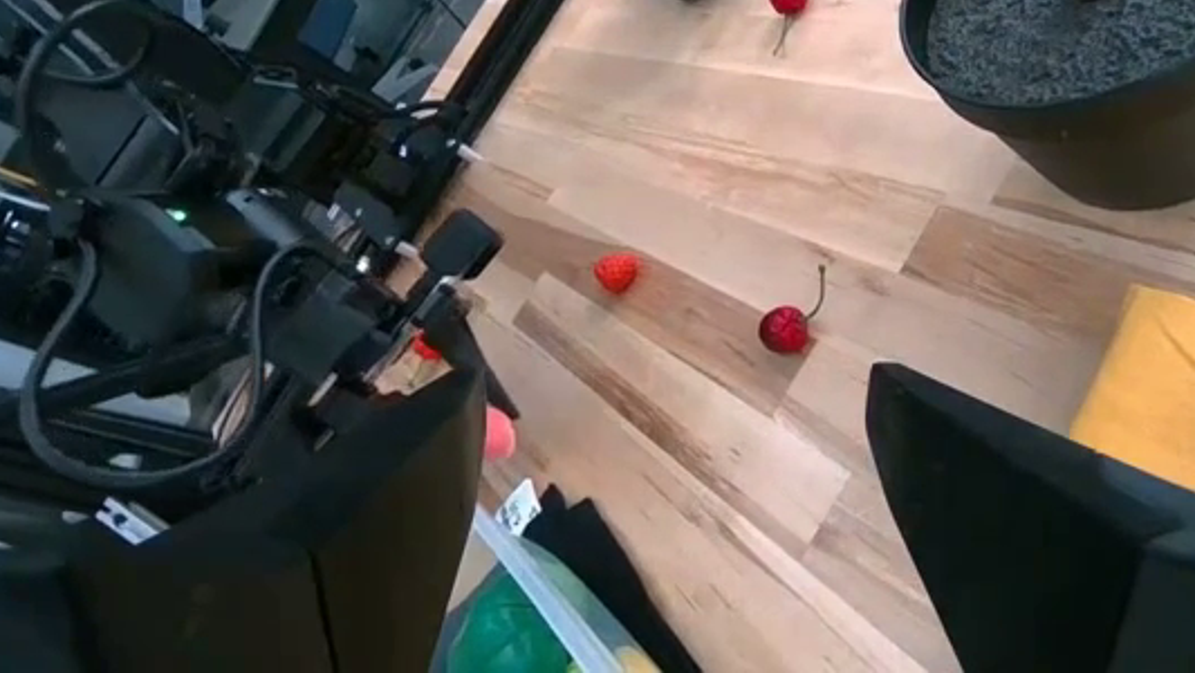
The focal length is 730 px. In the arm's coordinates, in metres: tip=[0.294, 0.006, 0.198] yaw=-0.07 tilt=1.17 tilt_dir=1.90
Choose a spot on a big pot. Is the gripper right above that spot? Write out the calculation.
Big pot: at (1137, 146)
Where the gripper would land: (1098, 620)
Gap right in the picture ≈ 0.071 m
Gap up in the picture ≈ 0.116 m
Picture right, in the arm's axes = (cos(yaw), sin(yaw)) = (cos(-0.07), sin(-0.07)) = (0.998, -0.070)
Picture up, in the arm's axes = (-sin(yaw), cos(yaw)) = (0.070, 0.998)
Move = gap right × picture right + gap up × picture up = 0.071 × (0.998, -0.070) + 0.116 × (0.070, 0.998) = (0.079, 0.111) m
Target = tip + move = (0.294, 0.006) + (0.079, 0.111) = (0.373, 0.117) m
Distance to move = √(0.079² + 0.111²) = 0.136 m
Lined up (within 0.02 m)? 0.136 ≥ 0.02, so no
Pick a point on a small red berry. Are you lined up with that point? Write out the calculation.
Small red berry: at (615, 270)
Where the gripper would land: (1098, 620)
Gap right in the picture ≈ -0.182 m
Gap up in the picture ≈ 0.216 m
Picture right, in the arm's axes = (cos(yaw), sin(yaw)) = (cos(-0.07), sin(-0.07)) = (0.998, -0.070)
Picture up, in the arm's axes = (-sin(yaw), cos(yaw)) = (0.070, 0.998)
Move = gap right × picture right + gap up × picture up = -0.182 × (0.998, -0.070) + 0.216 × (0.070, 0.998) = (-0.167, 0.228) m
Target = tip + move = (0.294, 0.006) + (-0.167, 0.228) = (0.127, 0.234) m
Distance to move = √((-0.167)² + 0.228²) = 0.283 m
Lined up (within 0.02 m)? 0.283 ≥ 0.02, so no
